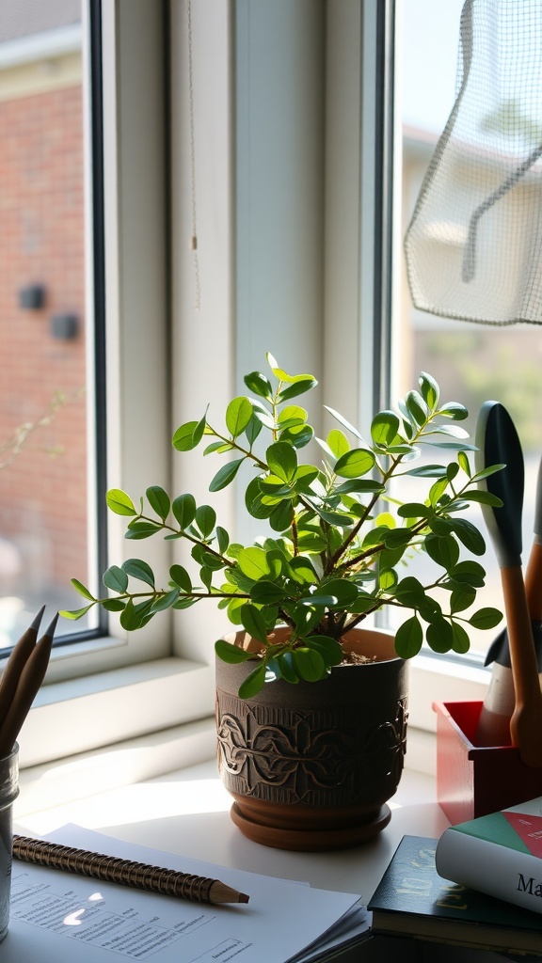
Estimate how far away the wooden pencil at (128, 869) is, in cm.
75.2
